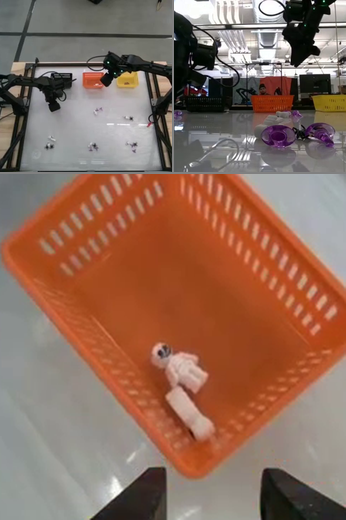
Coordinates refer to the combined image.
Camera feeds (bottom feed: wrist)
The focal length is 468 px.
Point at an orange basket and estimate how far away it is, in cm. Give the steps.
Pixel: (289, 268)
Opposite edges: (92, 370), (273, 211)
Apparent size = √((273 − 92)² + (370 − 211)²) = 241 px
Actual size ≈ 11.3 cm
Depth = focal length × actual size / apparent size = 468 × 11.3 / 241 = 21.9 cm
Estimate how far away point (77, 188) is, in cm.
22.9
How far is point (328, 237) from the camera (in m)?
0.274
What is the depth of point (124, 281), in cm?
27.9
